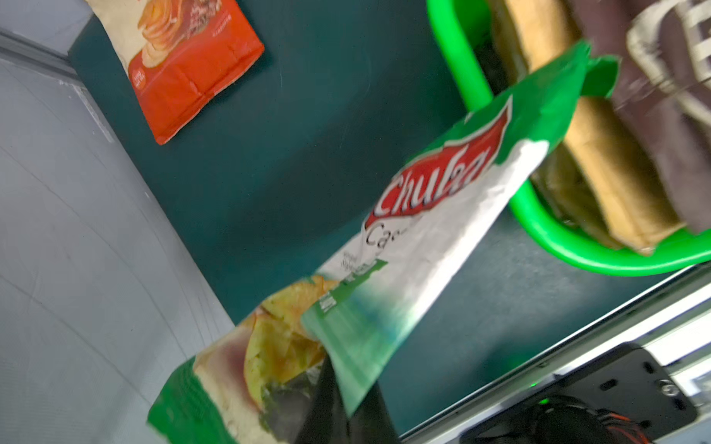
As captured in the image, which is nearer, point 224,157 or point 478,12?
point 478,12

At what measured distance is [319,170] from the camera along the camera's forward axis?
31.0 centimetres

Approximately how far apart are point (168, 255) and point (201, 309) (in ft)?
0.287

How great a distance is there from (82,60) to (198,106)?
0.810 feet

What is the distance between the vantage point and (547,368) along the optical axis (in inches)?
10.70

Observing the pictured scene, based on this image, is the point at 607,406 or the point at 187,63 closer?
the point at 607,406

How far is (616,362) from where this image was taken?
0.251m

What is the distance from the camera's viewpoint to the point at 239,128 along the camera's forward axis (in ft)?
1.083

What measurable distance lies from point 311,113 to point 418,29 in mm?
144

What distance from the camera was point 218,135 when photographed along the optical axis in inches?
13.30

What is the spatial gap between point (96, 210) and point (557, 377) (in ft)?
1.883

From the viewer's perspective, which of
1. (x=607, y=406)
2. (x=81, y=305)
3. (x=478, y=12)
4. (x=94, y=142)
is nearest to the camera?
(x=478, y=12)

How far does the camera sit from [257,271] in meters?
0.337

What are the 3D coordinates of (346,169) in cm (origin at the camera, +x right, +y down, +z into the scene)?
(-1.1, -5.9, 30.3)

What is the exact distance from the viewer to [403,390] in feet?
1.015

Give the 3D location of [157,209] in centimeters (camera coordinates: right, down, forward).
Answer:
(-28.9, -1.8, 37.0)

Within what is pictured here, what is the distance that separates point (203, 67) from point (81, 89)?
26.3 cm

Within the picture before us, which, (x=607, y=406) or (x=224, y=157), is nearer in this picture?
(x=607, y=406)

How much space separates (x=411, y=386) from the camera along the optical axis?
0.307 meters

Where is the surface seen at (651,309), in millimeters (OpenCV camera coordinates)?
(272, 76, 250)

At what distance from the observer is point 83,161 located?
356 mm

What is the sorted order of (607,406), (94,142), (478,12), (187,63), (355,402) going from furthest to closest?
(94,142) → (187,63) → (607,406) → (478,12) → (355,402)

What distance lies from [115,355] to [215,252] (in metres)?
0.138
